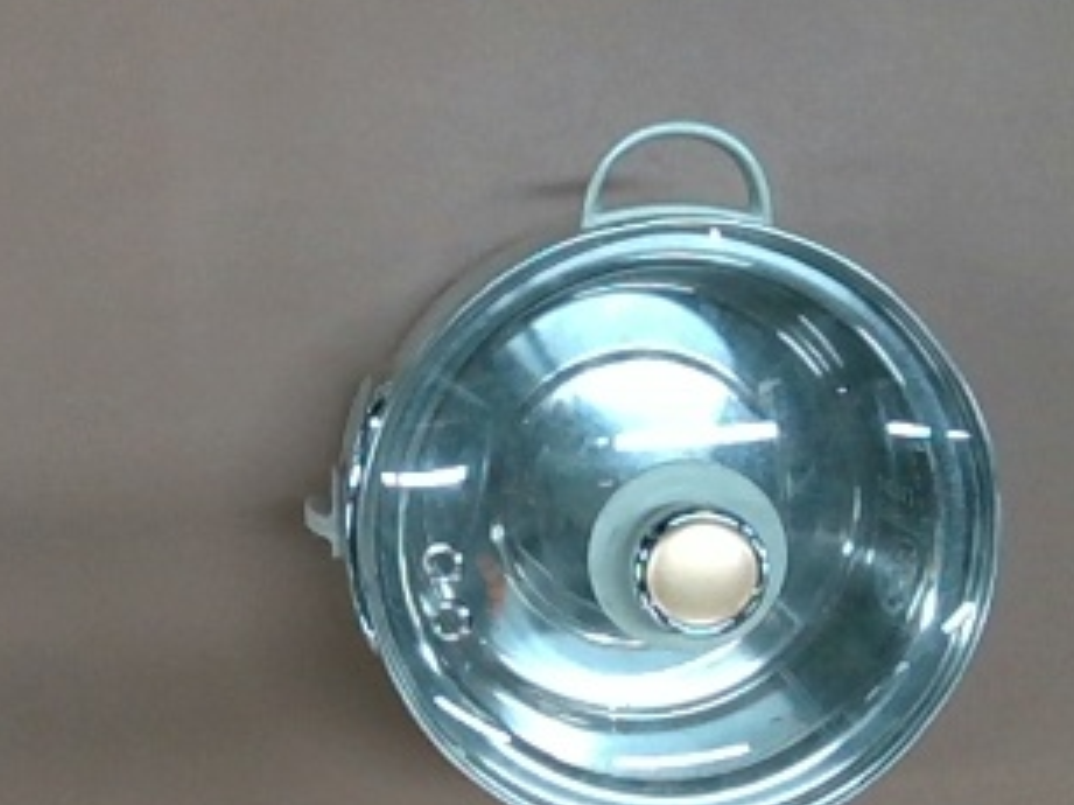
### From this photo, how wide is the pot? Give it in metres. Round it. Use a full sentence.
From the image, the width of the pot is estimated at 0.25 metres.

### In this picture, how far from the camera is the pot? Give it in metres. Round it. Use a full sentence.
Along the camera's viewing axis, the pot is 0.47 metres out.

